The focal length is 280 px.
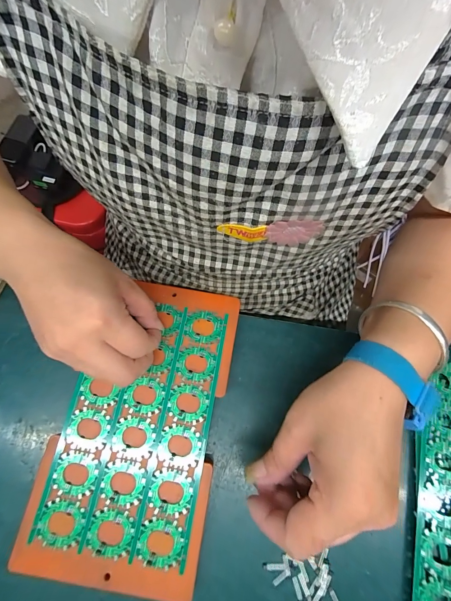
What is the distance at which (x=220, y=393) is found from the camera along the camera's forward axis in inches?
9.72

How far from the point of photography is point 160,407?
241 millimetres

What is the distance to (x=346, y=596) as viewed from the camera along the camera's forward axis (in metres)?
0.22

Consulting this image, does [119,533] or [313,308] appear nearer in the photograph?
[119,533]

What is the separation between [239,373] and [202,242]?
5.06 inches

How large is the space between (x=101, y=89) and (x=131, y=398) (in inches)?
8.58

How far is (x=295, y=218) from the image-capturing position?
180 mm

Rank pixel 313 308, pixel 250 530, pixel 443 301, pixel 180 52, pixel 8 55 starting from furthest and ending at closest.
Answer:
pixel 313 308, pixel 250 530, pixel 443 301, pixel 8 55, pixel 180 52

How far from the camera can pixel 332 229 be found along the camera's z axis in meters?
0.20

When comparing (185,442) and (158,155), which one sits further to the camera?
(185,442)

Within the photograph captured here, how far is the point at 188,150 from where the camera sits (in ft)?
0.47

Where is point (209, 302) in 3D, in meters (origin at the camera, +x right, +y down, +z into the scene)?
(-0.016, 0.002, 0.270)

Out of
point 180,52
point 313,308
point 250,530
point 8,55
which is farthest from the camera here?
point 313,308

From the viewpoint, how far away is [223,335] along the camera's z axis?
0.26 meters

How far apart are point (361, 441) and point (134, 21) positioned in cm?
24.0

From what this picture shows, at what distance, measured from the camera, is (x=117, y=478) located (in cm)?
22.5

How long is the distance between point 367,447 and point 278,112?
178mm

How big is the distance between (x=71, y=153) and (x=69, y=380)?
0.19 m

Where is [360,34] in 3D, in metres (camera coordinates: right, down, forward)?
(0.048, -0.096, 0.100)

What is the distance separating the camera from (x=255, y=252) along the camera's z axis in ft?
0.77

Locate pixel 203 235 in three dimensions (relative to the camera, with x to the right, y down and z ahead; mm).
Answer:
(-17, -50, 214)

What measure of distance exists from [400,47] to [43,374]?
1.085 ft

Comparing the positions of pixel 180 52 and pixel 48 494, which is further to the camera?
pixel 48 494
